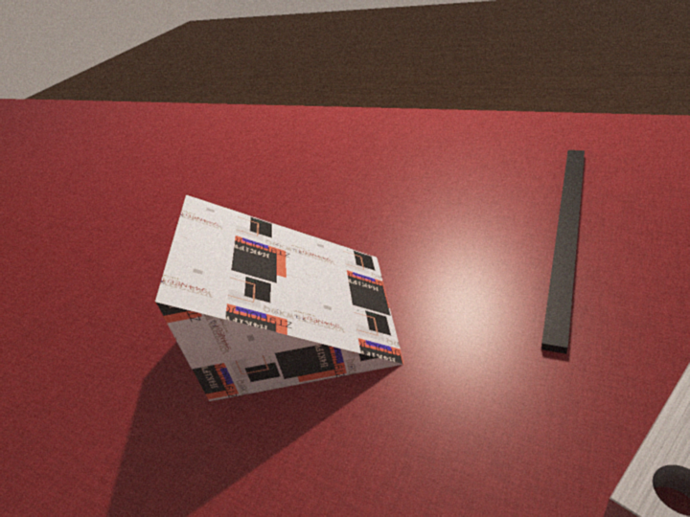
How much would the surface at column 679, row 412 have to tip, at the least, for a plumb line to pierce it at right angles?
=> 0 deg.
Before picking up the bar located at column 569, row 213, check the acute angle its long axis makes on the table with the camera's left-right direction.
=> 68 deg.
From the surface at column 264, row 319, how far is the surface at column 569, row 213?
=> 238 millimeters.
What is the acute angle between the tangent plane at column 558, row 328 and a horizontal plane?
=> 0 deg.
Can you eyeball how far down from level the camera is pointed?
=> 38 deg.
